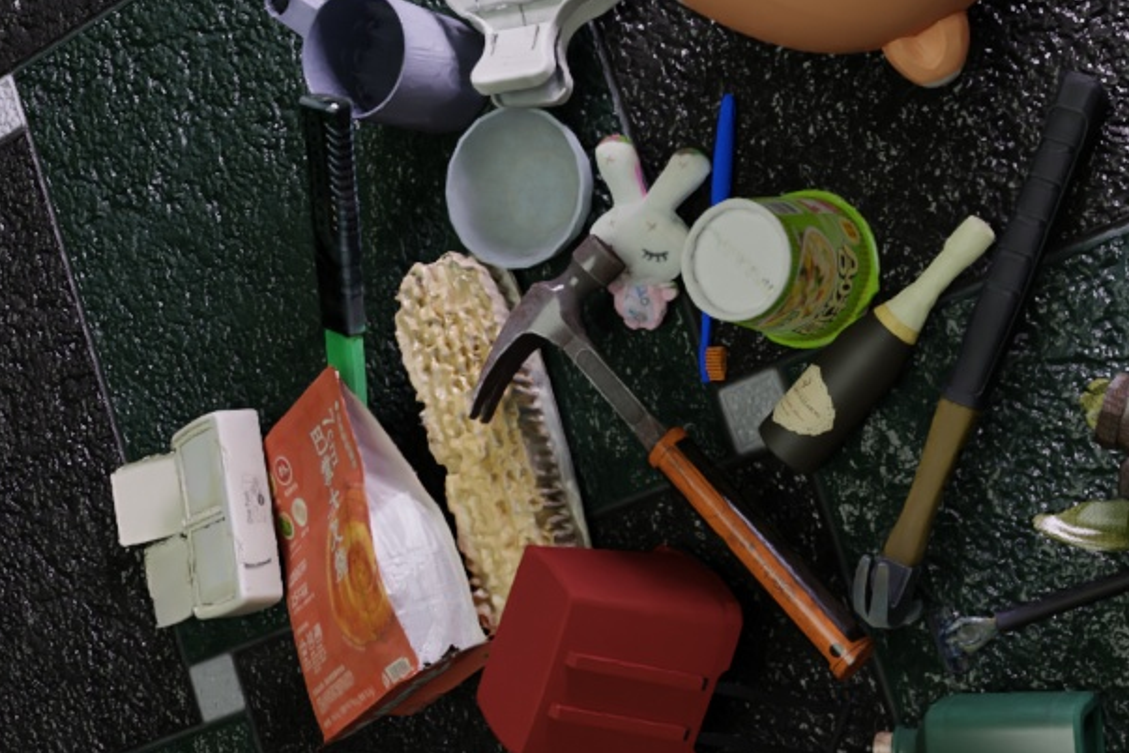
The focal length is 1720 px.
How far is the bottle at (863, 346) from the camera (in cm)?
103.1
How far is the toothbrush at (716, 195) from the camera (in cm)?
109.1
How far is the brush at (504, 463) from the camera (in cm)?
115.2
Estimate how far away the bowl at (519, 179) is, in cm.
113.9
